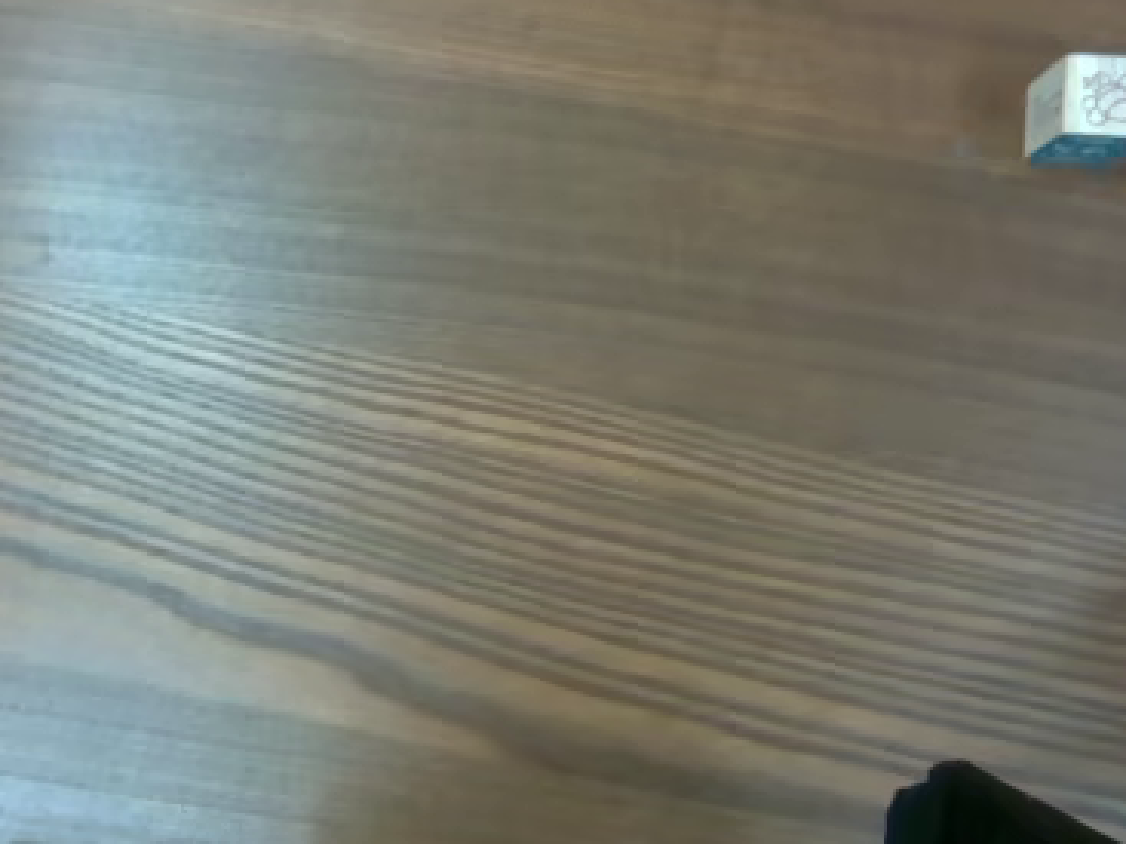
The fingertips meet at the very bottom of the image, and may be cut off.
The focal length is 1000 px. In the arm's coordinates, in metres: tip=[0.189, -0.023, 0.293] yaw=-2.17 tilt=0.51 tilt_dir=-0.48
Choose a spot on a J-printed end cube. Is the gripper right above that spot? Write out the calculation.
J-printed end cube: pixel (1093, 90)
Going straight down, the gripper lands at: (487, 587)
Offset right in the picture ≈ 0.223 m
Offset up in the picture ≈ 0.189 m
Picture right, in the arm's axes = (cos(yaw), sin(yaw)) = (cos(-2.17), sin(-2.17)) = (-0.564, -0.826)
Picture up, in the arm's axes = (-sin(yaw), cos(yaw)) = (0.826, -0.564)
Move = offset right · picture right + offset up · picture up = 0.223 · (-0.564, -0.826) + 0.189 · (0.826, -0.564) = (0.030, -0.291) m
Goal = tip + move = (0.189, -0.023) + (0.030, -0.291) = (0.219, -0.314) m
Distance to move = √(0.030² + (-0.291)²) = 0.293 m
Lined up (within 0.02 m)? 0.293 ≥ 0.02, so no
